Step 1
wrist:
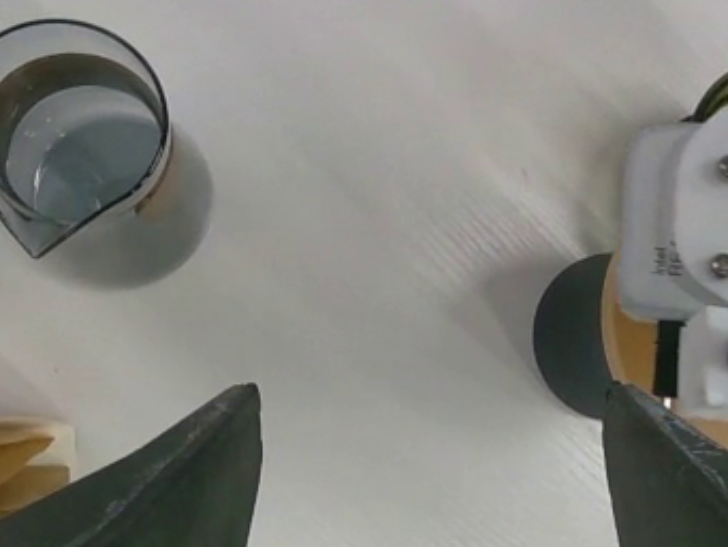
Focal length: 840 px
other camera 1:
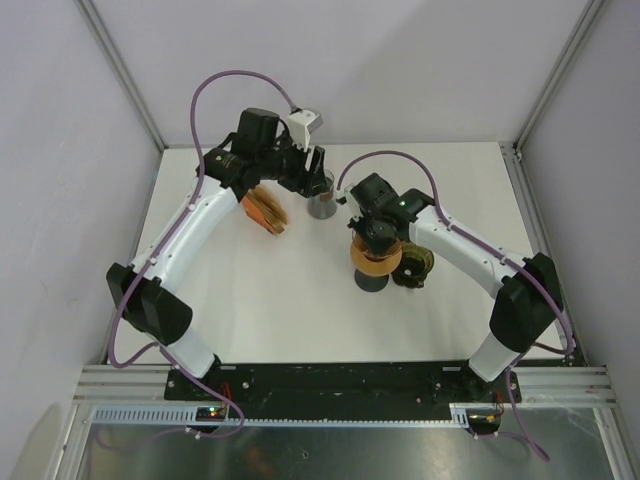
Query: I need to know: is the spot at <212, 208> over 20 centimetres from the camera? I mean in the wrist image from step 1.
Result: yes
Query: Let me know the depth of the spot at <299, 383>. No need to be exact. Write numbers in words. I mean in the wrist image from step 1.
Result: forty-two centimetres
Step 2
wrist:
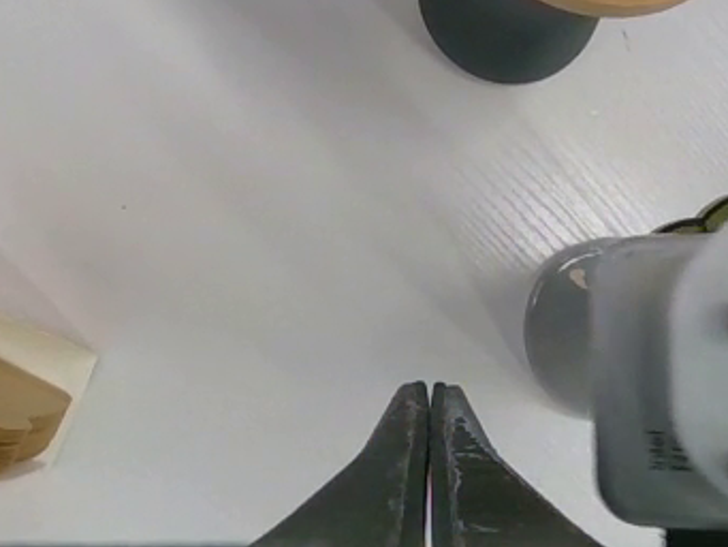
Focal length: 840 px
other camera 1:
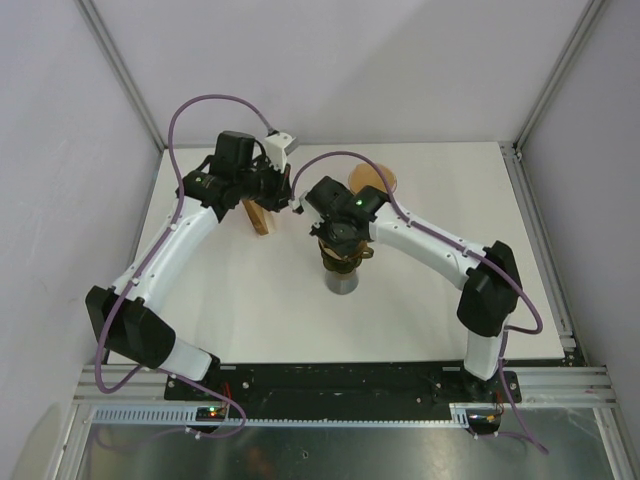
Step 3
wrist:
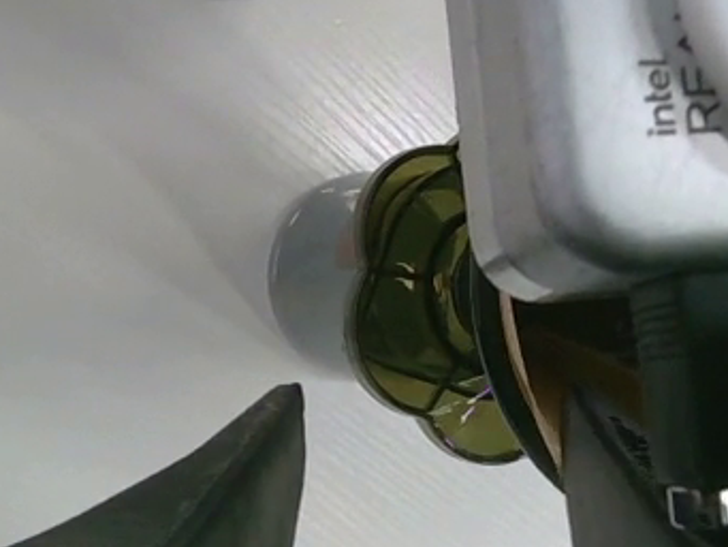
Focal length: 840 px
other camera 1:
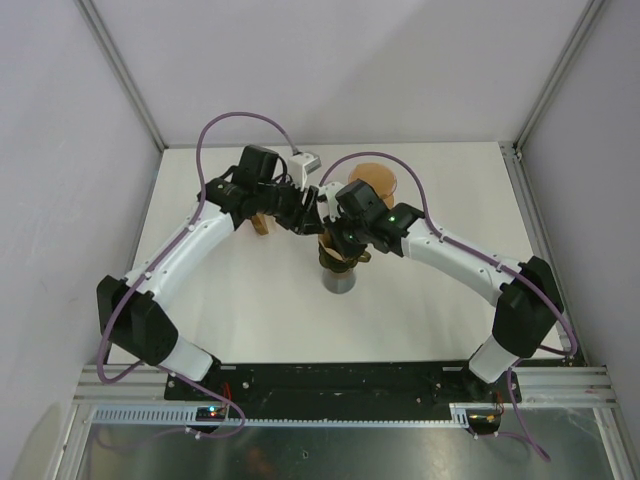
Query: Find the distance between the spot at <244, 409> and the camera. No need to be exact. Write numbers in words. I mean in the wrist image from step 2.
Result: thirty-nine centimetres
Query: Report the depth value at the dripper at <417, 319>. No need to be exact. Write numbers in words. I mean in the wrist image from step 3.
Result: twenty-two centimetres
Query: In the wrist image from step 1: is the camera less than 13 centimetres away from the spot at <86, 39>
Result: no
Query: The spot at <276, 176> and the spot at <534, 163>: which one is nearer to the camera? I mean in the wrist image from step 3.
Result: the spot at <534, 163>
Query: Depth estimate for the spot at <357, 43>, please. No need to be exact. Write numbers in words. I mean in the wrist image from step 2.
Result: forty centimetres
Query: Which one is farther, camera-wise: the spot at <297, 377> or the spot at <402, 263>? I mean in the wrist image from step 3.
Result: the spot at <297, 377>
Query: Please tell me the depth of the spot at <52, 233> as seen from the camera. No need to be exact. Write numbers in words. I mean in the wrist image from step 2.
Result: thirty-nine centimetres
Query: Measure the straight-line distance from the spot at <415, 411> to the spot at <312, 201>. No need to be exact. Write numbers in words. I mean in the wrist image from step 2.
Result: twenty-seven centimetres
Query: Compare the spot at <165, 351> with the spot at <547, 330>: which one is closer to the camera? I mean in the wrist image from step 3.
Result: the spot at <547, 330>
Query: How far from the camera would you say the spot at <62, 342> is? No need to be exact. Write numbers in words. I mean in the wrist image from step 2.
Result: thirty-eight centimetres
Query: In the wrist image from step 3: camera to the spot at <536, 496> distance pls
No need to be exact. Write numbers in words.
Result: forty centimetres
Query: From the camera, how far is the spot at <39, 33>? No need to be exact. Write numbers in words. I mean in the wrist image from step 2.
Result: thirty-nine centimetres
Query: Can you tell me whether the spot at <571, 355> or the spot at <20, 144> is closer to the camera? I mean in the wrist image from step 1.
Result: the spot at <20, 144>
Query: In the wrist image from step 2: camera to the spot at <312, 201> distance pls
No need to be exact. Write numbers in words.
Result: forty centimetres
